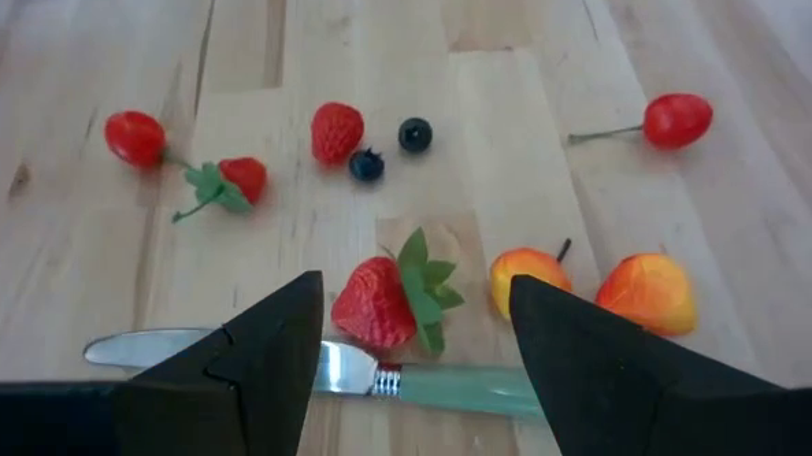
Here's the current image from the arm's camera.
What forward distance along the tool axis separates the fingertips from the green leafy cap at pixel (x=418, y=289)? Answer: 3.5 centimeters.
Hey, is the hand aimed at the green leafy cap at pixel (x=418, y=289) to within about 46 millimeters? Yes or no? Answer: Yes.
